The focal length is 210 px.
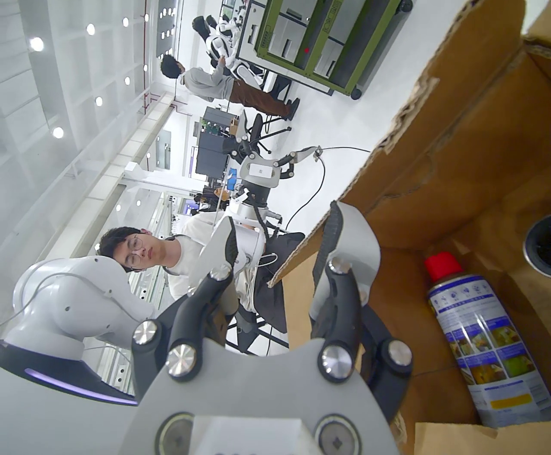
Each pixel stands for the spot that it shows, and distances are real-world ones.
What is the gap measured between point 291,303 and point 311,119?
225.2cm

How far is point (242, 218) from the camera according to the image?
36.7cm

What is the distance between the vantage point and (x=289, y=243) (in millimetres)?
908

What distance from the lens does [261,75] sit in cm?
302.0

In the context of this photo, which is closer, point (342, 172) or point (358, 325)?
point (358, 325)

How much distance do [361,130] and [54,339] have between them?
1.660m

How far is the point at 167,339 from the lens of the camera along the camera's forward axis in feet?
0.226

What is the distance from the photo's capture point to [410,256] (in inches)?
10.71

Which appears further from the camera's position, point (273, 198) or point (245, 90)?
point (273, 198)

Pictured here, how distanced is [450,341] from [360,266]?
220 mm

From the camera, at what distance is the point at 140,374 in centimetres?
6.4

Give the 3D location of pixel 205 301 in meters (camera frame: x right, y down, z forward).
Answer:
(-0.021, 0.029, 0.074)

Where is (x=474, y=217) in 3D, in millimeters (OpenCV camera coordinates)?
(260, -4, 232)

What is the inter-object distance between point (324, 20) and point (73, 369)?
1.585 meters

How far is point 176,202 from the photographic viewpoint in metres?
5.205

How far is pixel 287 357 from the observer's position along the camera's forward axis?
64 mm

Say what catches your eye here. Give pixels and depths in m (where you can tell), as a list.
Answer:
- red cap (442, 265): 0.225 m
- cardboard wall (301, 249)

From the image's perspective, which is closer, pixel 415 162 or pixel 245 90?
pixel 415 162
